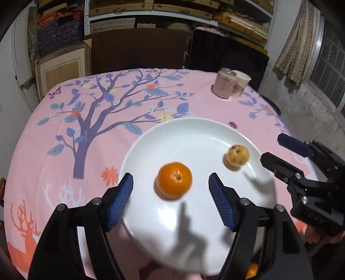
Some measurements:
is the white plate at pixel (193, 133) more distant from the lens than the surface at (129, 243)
Yes.

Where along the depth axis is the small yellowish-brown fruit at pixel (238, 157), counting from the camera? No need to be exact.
That's 20cm.

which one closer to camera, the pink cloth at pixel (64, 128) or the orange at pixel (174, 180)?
The nearer one is the orange.

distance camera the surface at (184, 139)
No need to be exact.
Roughly 24cm from the viewpoint.

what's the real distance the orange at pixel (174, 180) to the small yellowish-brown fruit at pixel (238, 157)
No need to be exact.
Best guess: 12cm.

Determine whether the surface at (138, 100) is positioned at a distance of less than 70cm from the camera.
Yes.

